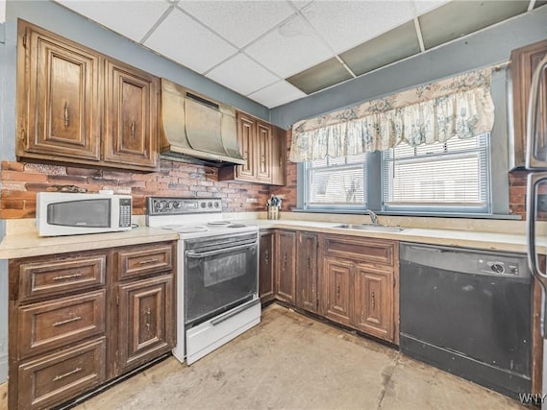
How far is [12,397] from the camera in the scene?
1207mm

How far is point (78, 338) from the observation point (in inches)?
55.5

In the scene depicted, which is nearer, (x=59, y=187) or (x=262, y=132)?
(x=59, y=187)

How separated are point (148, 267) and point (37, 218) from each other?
2.47 ft

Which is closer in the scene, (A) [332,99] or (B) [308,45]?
(B) [308,45]

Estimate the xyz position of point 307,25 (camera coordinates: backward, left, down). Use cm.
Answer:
(-198, -28, -151)

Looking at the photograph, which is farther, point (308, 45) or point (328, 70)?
point (328, 70)

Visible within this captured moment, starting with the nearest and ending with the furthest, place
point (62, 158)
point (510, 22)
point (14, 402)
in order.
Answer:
point (14, 402) → point (62, 158) → point (510, 22)

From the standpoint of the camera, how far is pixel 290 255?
106 inches

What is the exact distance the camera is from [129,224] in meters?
1.83

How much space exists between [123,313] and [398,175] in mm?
2842

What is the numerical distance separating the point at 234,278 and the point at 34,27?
233cm

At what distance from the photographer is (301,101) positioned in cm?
341

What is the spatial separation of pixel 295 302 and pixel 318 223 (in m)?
0.99

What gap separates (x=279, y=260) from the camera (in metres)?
2.81

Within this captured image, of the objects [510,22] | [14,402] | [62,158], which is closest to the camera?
[14,402]

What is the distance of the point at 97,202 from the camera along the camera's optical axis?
166 cm

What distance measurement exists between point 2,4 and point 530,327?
4018 millimetres

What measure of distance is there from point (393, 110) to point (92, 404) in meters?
3.47

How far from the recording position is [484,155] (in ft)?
7.11

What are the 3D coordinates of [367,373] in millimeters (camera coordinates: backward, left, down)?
(-1752, -692, 1239)

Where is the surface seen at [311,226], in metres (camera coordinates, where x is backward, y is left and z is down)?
(-2.57, -0.41, 0.23)

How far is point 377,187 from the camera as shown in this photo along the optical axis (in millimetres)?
2766
